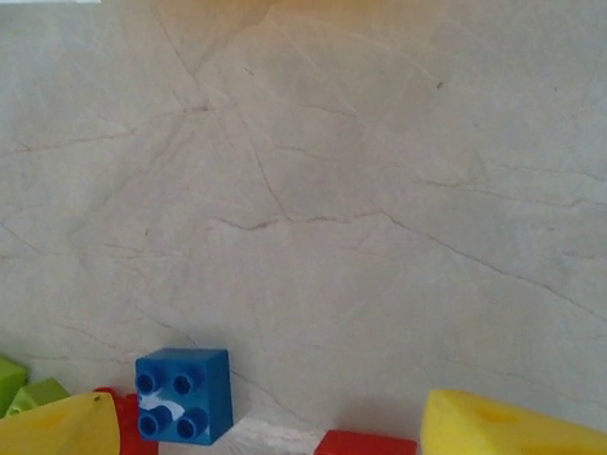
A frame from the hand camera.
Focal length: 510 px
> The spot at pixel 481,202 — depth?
176 millimeters
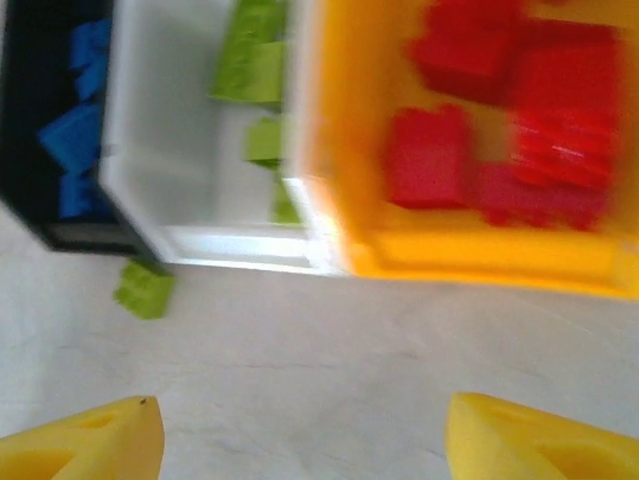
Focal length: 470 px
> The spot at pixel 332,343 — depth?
256 millimeters
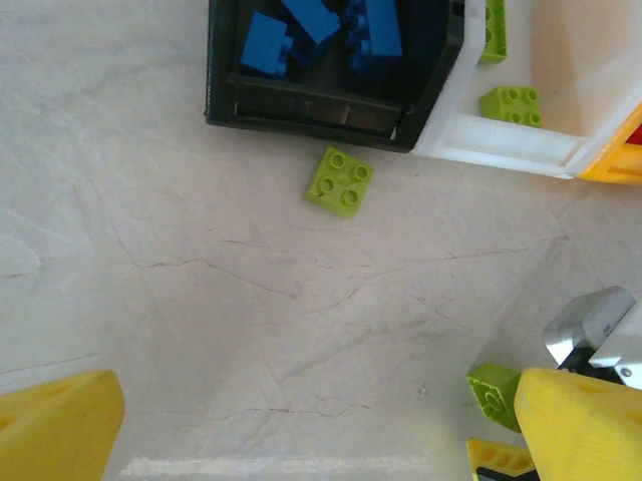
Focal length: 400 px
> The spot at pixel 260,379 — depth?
231 millimeters
